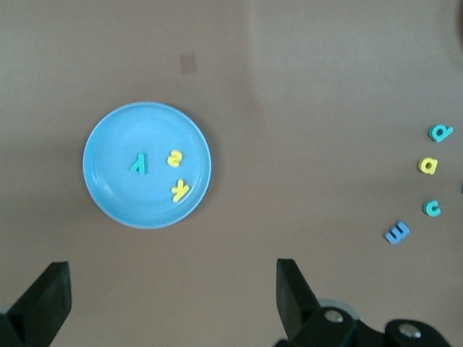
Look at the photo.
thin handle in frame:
no
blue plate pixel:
(109, 185)
